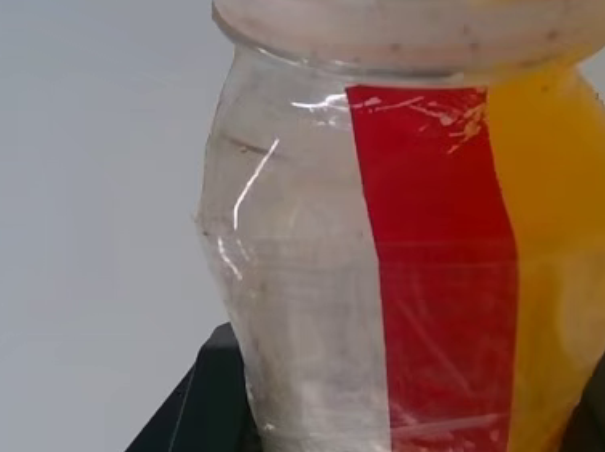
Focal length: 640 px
**In this picture, how far from the camera is the spot at column 247, row 403?
a. 15 millimetres
b. 68 millimetres
c. 145 millimetres
d. 32 millimetres**
b

**What distance is the spot at column 451, row 415 from the camera at?
a. 90 millimetres
b. 60 millimetres**
b

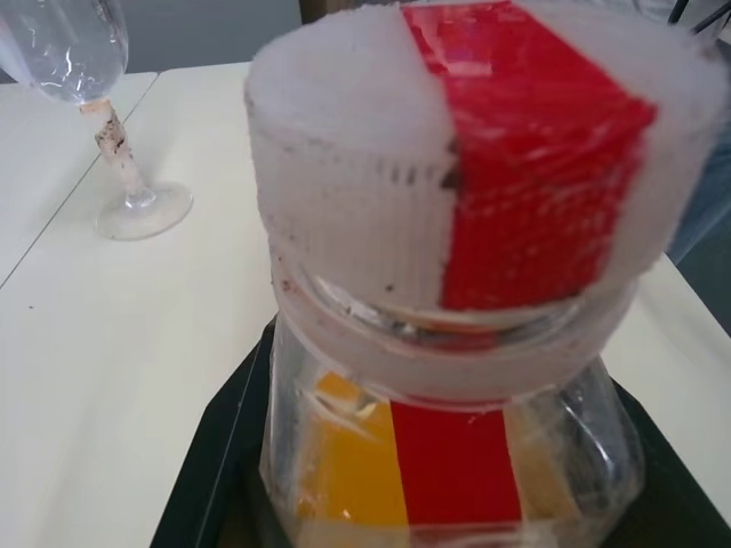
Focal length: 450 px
**In this picture, how far from the camera is the spot at column 117, row 234?
a. 318 millimetres
b. 483 millimetres**
a

**What distance is the spot at column 10, row 239 from the camera at?
a. 330 millimetres
b. 222 millimetres**
a

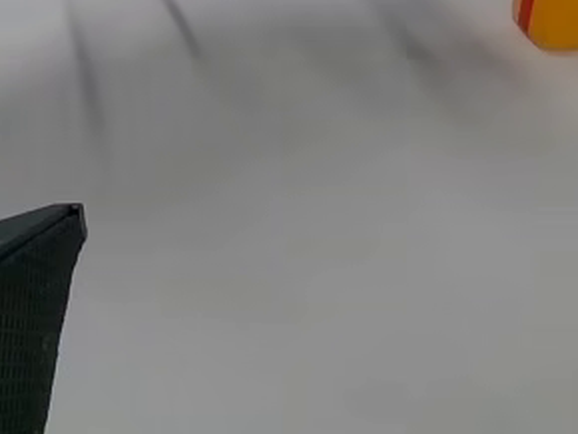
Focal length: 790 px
**In this picture, how far from the camera is the spot at column 367, row 365?
a. 250 millimetres
b. 121 millimetres**
a

**What distance is the spot at column 284, row 102 from the camera at?
a. 175 millimetres
b. 246 millimetres
c. 348 millimetres
d. 491 millimetres**
c

